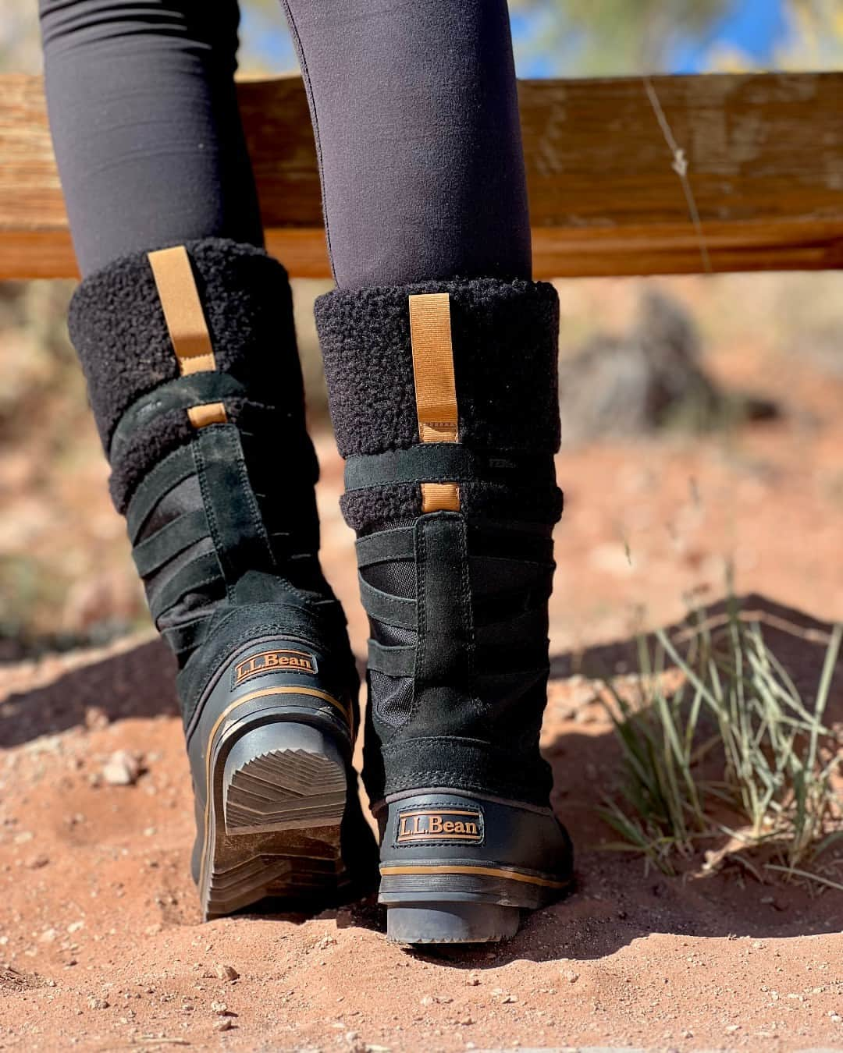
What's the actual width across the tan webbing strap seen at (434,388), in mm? About 20 mm.
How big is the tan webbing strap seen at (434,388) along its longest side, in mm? It's about 107 mm long.
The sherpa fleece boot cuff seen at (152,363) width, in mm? 127 mm, roughly.
